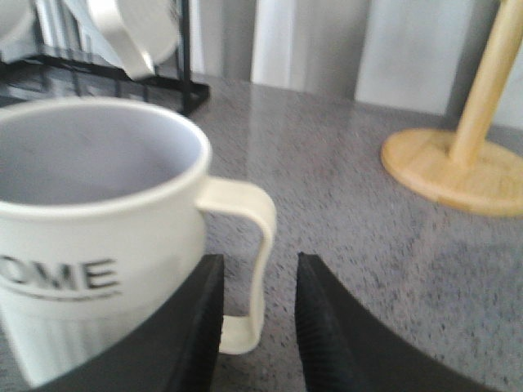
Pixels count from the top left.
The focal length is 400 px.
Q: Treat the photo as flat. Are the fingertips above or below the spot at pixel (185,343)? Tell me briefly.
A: The fingertips appear above the spot at pixel (185,343) in the photo.
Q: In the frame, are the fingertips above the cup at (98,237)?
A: No.
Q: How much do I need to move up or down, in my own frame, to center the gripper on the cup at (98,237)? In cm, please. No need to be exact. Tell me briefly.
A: Approximately 2 cm up.
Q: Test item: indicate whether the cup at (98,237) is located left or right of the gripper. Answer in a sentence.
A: That's left.
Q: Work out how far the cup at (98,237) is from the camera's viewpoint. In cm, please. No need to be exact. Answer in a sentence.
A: That's 11 cm.
